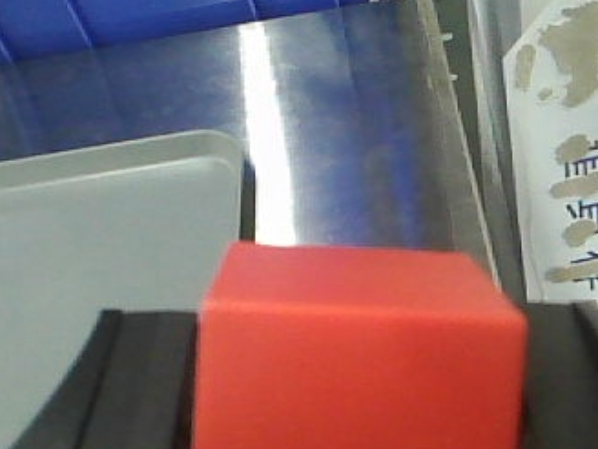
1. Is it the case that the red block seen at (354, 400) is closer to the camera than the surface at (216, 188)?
yes
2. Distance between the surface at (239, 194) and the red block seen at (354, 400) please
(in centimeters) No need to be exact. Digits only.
43
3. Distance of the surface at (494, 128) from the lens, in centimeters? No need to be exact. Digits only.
103
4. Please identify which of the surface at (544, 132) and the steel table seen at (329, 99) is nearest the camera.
steel table seen at (329, 99)
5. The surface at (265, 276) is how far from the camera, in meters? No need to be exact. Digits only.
0.10
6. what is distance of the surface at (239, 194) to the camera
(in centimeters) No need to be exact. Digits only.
52
